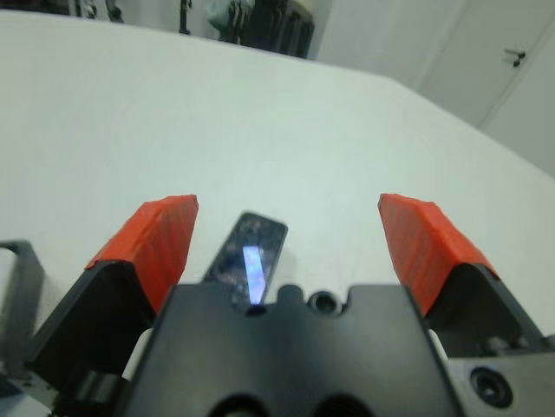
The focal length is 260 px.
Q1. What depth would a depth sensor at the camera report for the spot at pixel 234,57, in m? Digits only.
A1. 0.456

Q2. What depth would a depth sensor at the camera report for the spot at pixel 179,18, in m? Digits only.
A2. 2.400

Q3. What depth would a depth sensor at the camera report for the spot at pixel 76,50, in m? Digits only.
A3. 0.302

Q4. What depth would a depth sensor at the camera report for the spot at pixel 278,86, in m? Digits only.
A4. 0.402

